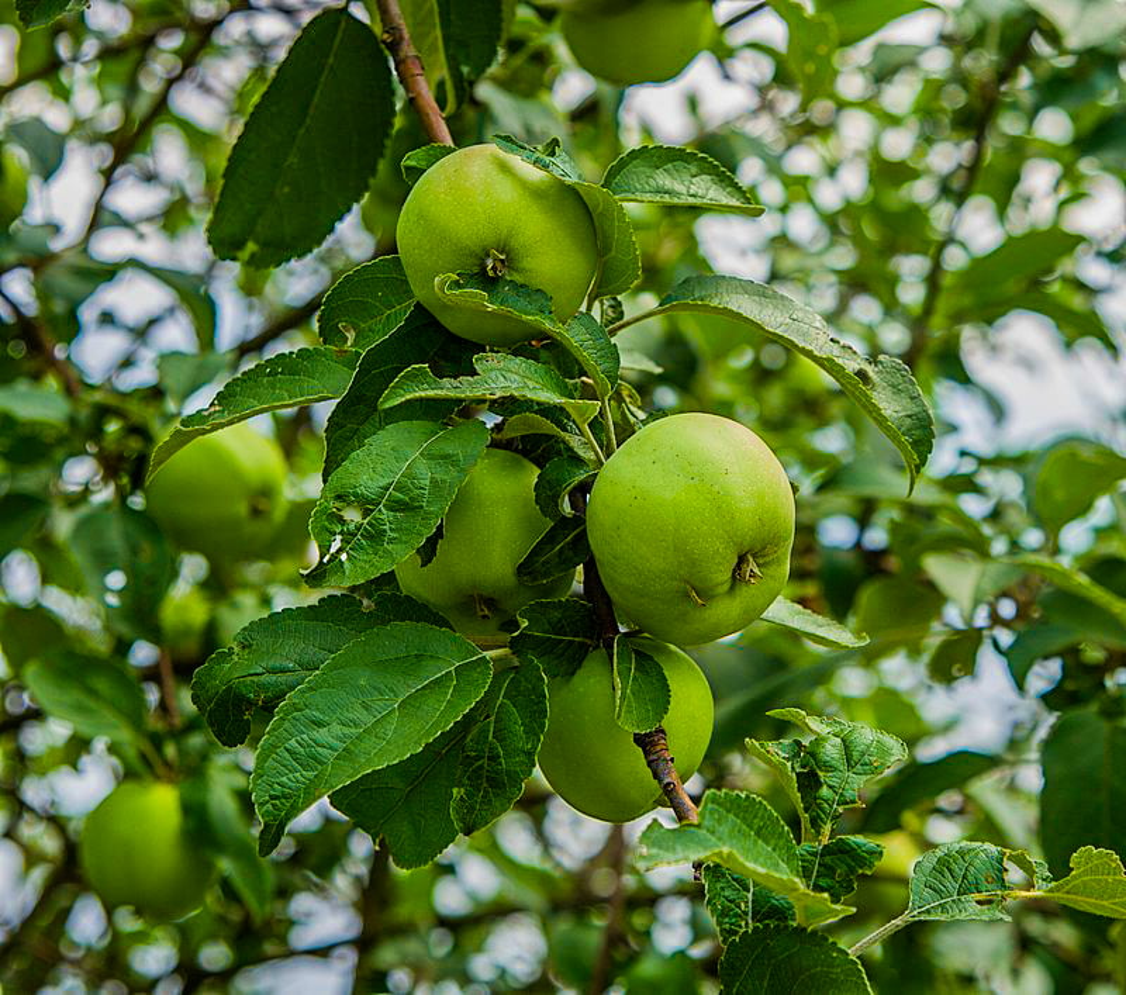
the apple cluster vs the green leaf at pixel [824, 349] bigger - The apple cluster
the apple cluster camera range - 559 mm
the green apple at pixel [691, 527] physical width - 67 mm
